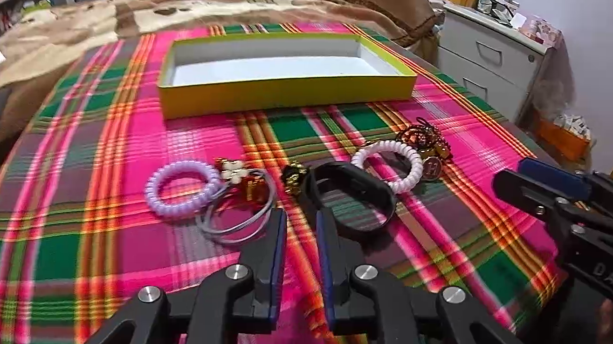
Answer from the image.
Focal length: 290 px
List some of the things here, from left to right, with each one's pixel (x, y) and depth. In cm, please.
1. purple spiral hair tie: [215, 185], 18.0 cm
2. yellow box: [236, 72], 34.1 cm
3. black wristband: [362, 186], 19.2 cm
4. white spiral hair tie: [402, 185], 19.8 cm
5. white drawer cabinet: [499, 64], 77.6 cm

